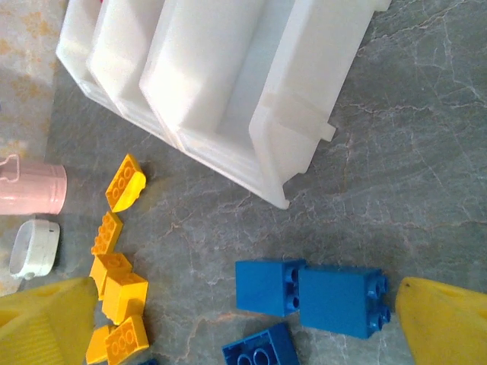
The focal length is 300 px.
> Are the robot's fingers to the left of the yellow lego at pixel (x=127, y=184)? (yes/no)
No
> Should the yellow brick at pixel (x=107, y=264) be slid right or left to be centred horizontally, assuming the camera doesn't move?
Right
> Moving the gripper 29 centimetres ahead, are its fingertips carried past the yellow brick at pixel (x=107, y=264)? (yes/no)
Yes
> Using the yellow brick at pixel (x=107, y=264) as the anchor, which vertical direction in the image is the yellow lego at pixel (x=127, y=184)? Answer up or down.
Up
